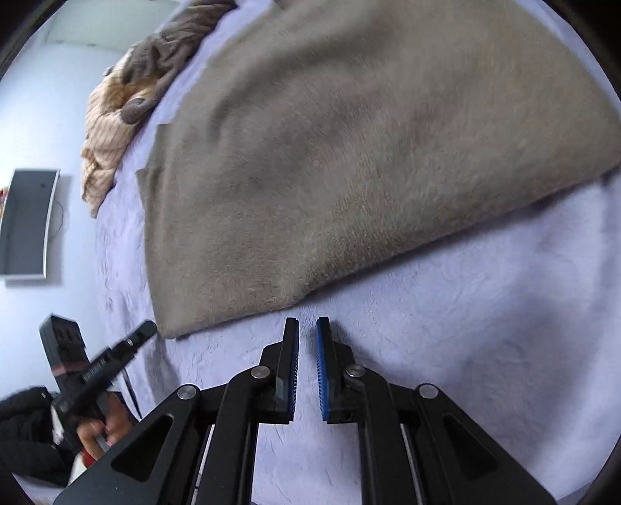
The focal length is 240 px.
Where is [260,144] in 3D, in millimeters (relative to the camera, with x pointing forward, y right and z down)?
(133, -28, -75)

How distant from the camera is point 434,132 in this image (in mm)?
84

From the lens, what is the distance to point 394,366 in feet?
0.32

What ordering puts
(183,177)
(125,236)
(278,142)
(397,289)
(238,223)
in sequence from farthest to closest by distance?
(125,236), (183,177), (238,223), (278,142), (397,289)

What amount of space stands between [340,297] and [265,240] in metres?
0.06

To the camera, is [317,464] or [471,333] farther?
[317,464]

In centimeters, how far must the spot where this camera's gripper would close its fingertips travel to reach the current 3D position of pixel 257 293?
3.7

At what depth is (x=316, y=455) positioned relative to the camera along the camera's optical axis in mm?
119

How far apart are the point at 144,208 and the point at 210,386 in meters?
0.22

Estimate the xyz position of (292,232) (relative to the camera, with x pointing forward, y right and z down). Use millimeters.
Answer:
(127, -8, -18)

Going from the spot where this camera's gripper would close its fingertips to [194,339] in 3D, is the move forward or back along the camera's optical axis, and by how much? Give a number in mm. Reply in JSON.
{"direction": "forward", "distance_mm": 63}

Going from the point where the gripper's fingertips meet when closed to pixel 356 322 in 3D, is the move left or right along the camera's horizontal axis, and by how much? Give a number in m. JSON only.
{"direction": "right", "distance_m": 0.023}

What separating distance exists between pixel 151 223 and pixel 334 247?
0.22 m

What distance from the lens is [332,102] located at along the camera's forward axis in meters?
0.11

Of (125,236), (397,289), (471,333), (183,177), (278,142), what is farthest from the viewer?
(125,236)

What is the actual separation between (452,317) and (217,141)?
0.20 metres

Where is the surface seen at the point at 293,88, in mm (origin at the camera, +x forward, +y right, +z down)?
(119, -8, -109)

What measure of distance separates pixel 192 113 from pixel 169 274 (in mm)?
168

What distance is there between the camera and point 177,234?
0.633ft

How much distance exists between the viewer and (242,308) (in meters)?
0.15

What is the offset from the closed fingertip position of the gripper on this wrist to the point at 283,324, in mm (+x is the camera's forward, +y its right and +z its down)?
(8, -15, -2)

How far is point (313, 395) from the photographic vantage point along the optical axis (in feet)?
0.41

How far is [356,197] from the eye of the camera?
10.7cm

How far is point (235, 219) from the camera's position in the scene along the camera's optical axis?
152 mm

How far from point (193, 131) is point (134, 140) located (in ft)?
1.08

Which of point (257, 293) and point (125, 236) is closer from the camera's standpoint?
point (257, 293)

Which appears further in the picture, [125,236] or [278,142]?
[125,236]
